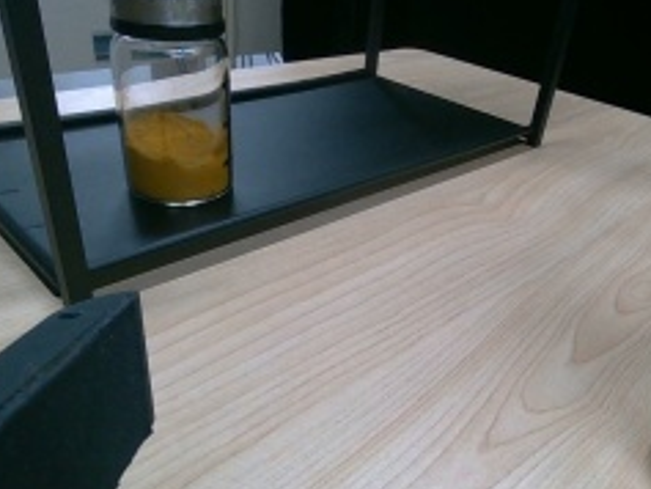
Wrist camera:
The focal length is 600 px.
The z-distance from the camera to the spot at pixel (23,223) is 329 mm.
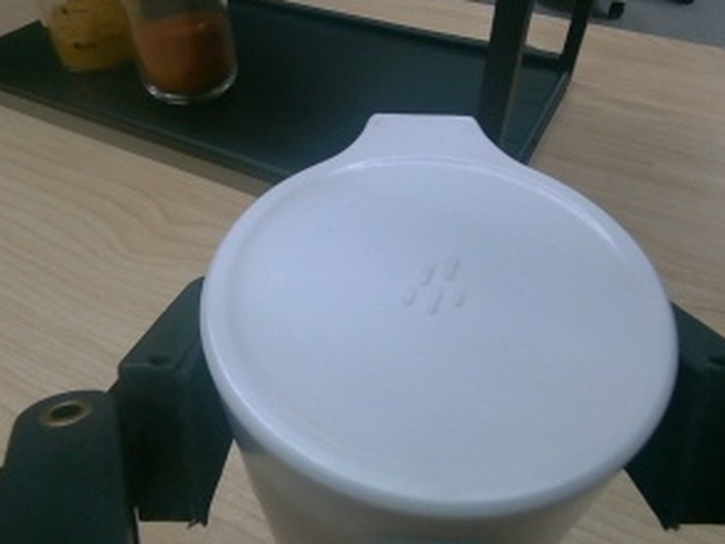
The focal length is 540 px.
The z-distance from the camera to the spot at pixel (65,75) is 387 mm.
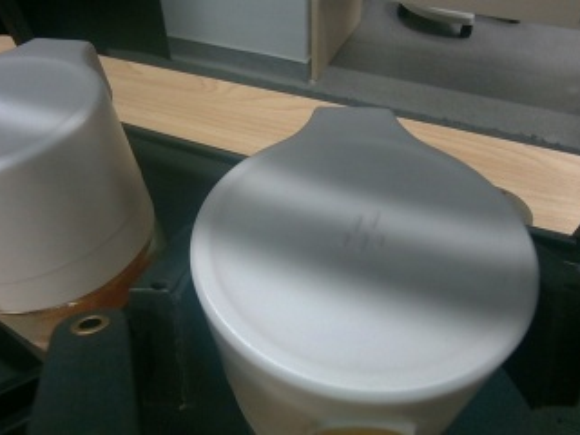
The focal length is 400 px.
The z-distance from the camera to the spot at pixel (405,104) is 1522 mm.
